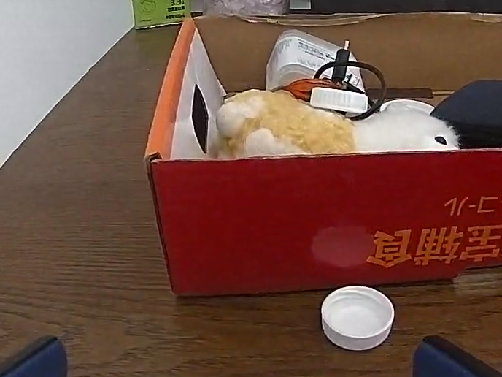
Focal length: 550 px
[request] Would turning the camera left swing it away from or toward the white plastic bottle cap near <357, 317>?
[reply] away from
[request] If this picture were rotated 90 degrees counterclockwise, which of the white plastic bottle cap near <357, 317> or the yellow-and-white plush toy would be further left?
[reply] the yellow-and-white plush toy
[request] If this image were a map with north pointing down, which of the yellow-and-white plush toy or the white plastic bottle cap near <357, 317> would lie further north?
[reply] the white plastic bottle cap
